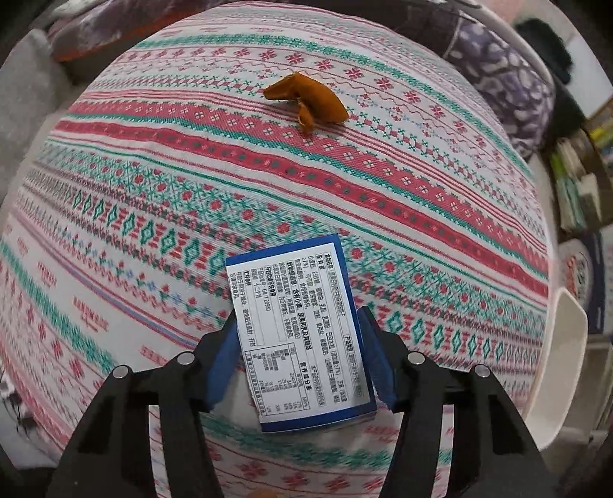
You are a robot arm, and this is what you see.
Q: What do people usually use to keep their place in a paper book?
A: A bookmark
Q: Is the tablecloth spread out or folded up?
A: Spread out
Q: How far would I have to move to get from the point at (181, 413) to the patterned tablecloth near (191, 183) in a straight line (m)? Answer in a sentence.
A: The segment joining the point at (181, 413) and the patterned tablecloth near (191, 183) has a length of 0.132 m.
Q: What distance separates the patterned tablecloth near (191, 183) from the camera (m)? Answer in a sentence.
A: Seen from the camera, the patterned tablecloth near (191, 183) lies at a depth of 0.137 m.
Q: If I'm looking through this camera, how far away is the white printed label near (294, 326) (m)? Answer in a sentence.
A: The estimated depth of the white printed label near (294, 326) from the camera is 0.103 m.
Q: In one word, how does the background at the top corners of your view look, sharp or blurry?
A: Blurry
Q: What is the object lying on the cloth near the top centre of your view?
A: It is a curled piece of orange-brown peel.
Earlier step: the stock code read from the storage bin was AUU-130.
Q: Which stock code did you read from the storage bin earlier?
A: AUU-130
